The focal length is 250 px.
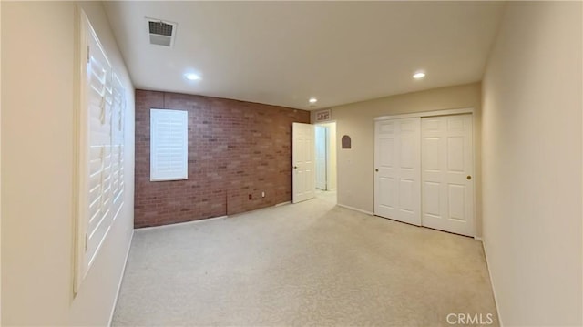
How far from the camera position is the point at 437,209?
4.04 metres

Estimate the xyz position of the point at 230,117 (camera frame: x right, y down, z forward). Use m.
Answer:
(-1.21, -0.93, 4.95)

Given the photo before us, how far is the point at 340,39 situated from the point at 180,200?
3.70m

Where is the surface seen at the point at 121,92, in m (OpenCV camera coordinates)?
(-1.68, -0.70, 2.45)

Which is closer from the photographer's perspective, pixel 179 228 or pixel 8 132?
pixel 8 132

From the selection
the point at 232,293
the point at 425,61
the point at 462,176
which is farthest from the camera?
the point at 462,176

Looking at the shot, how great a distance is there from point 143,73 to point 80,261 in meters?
2.75

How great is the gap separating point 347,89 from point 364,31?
2.03 meters

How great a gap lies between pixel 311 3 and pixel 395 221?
155 inches

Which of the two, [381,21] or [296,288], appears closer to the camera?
[381,21]

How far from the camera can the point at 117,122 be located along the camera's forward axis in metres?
2.25

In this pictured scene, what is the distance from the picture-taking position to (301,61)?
109 inches

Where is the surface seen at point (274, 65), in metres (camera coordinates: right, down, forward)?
(-0.20, -1.15, 2.90)

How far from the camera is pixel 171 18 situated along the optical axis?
6.26ft

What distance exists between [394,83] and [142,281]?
4014 mm

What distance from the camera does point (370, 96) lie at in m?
4.57

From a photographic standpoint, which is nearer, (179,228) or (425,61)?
(425,61)

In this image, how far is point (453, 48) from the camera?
8.01 ft

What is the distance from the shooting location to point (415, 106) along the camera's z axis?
4.20 m

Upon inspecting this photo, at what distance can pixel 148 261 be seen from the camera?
2.91 meters

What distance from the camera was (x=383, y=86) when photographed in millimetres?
3871

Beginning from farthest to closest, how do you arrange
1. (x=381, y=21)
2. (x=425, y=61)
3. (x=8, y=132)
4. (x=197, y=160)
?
1. (x=197, y=160)
2. (x=425, y=61)
3. (x=381, y=21)
4. (x=8, y=132)

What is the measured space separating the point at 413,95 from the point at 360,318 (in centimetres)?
363
